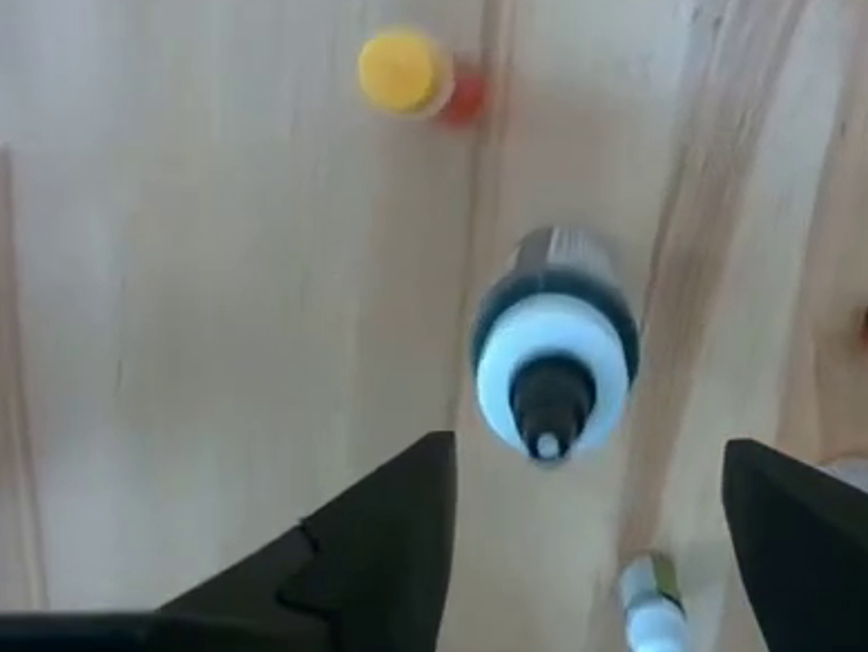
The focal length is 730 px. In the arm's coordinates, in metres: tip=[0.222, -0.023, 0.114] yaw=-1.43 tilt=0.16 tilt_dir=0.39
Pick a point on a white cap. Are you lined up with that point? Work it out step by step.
White cap: pixel (556, 356)
Where the gripper would land: (590, 446)
Gap right in the image ≈ -0.006 m
Gap up in the image ≈ 0.014 m
Image right, in the arm's axes = (cos(yaw), sin(yaw)) = (cos(-1.43), sin(-1.43)) = (0.140, -0.990)
Image up, in the arm's axes = (-sin(yaw), cos(yaw)) = (0.990, 0.140)
Move = gap right × image right + gap up × image up = -0.006 × (0.140, -0.990) + 0.014 × (0.990, 0.140) = (0.013, 0.008) m
Goal = tip + move = (0.222, -0.023) + (0.013, 0.008) = (0.235, -0.015) m
Length of the move = √(0.013² + 0.008²) = 0.015 m
Lined up (within 0.02 m)? 0.015 < 0.02, so yes
